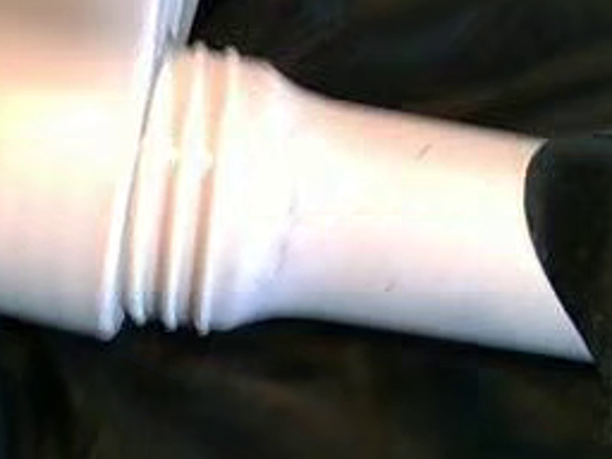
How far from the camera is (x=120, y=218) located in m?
0.15

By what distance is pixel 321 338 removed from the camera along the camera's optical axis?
17.1 cm

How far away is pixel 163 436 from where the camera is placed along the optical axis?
15.7 cm

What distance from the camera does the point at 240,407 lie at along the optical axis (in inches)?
6.39

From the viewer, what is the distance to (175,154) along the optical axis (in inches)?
5.91

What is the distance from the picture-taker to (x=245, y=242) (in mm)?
154

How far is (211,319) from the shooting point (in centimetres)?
16.3

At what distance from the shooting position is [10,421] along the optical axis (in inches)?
6.07

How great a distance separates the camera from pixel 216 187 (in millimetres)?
151

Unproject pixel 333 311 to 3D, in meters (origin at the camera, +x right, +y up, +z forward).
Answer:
(0.004, -0.013, 0.164)
